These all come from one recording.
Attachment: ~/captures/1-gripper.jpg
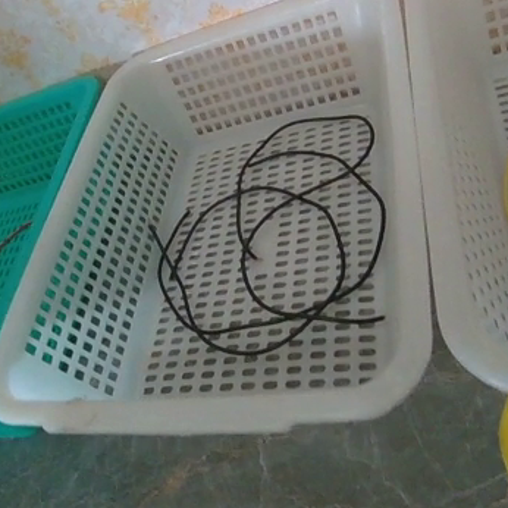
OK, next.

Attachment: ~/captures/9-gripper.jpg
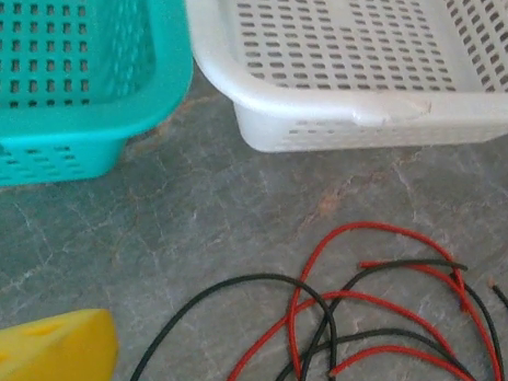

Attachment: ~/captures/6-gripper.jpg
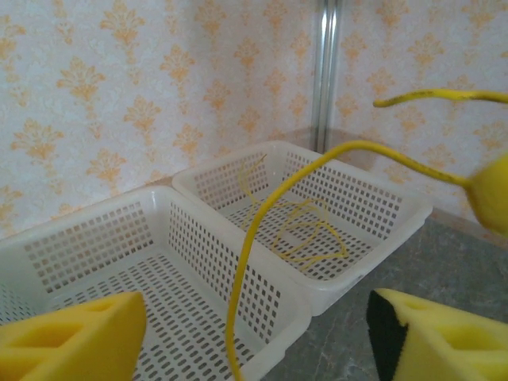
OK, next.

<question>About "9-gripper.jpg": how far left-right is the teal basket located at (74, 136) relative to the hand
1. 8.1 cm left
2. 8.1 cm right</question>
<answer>1</answer>
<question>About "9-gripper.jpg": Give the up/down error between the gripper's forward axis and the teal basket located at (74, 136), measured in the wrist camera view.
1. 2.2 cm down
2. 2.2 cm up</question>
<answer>2</answer>
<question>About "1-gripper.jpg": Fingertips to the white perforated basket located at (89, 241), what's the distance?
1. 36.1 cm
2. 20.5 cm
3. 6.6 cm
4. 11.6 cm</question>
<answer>1</answer>
